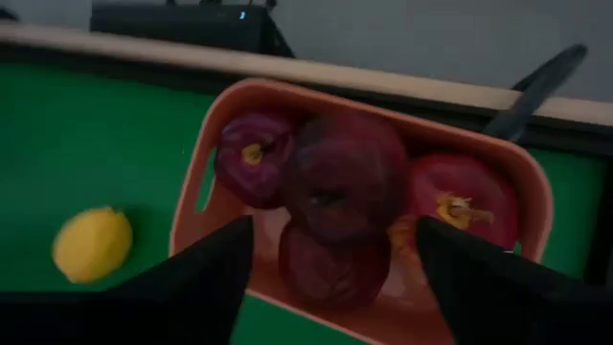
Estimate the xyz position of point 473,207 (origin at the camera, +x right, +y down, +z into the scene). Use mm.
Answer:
(88, 17, 167)

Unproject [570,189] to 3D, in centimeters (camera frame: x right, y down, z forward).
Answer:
(19.1, 1.1, 22.7)

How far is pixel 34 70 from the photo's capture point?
1.101 ft

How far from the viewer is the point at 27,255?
0.326 metres

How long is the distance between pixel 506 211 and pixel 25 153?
17.53 inches

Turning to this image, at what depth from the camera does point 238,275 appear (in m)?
0.089

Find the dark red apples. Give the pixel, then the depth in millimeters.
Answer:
(340, 187), 156 millimeters

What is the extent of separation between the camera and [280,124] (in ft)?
0.630

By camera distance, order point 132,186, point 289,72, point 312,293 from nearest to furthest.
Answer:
1. point 312,293
2. point 289,72
3. point 132,186

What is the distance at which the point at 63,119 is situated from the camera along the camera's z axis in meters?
0.324

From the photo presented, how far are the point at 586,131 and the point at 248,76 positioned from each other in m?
0.258

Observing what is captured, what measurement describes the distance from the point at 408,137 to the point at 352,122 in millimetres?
48

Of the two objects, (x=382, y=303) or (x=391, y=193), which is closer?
(x=391, y=193)

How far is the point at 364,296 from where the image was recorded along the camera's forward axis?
0.600ft

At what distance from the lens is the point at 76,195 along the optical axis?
1.038ft

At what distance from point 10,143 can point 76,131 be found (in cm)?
8.8

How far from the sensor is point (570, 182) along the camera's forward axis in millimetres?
227

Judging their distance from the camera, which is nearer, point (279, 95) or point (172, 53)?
point (279, 95)
